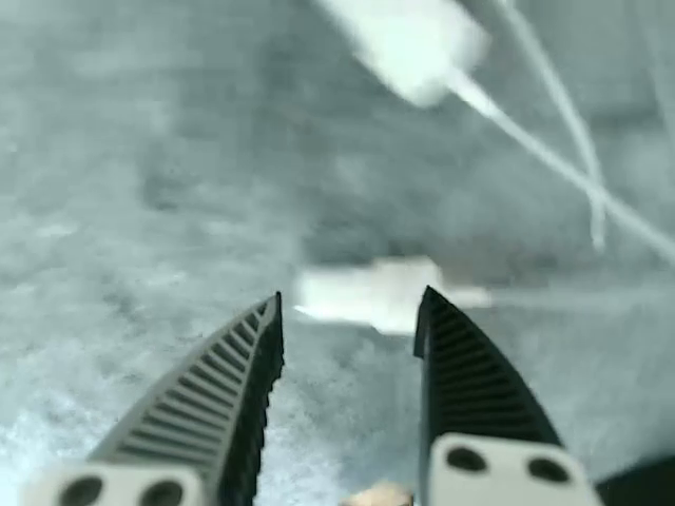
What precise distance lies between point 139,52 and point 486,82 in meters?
0.092

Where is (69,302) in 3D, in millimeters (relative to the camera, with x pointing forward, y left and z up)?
(155, 87, -15)

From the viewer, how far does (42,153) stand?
134mm

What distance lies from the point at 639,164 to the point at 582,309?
0.050 metres

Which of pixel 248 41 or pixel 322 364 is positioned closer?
pixel 248 41

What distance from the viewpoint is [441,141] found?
13.5cm

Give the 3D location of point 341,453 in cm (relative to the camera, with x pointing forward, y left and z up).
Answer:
(19.2, -0.2, -8.0)

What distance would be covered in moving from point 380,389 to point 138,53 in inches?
5.24

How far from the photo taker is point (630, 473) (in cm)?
20.9

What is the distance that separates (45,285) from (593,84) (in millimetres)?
173

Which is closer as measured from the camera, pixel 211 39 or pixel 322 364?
pixel 211 39

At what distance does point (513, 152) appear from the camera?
0.138 m

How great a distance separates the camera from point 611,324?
0.165 meters

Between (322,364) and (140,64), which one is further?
(322,364)

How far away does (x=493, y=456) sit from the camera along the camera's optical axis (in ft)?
0.245

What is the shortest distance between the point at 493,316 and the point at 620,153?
0.208 ft

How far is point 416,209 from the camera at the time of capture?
144 mm

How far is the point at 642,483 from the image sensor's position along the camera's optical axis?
0.210m

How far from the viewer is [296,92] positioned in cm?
12.9

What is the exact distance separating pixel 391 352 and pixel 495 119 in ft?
0.276

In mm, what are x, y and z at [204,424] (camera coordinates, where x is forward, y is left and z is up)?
(85, 24, -30)
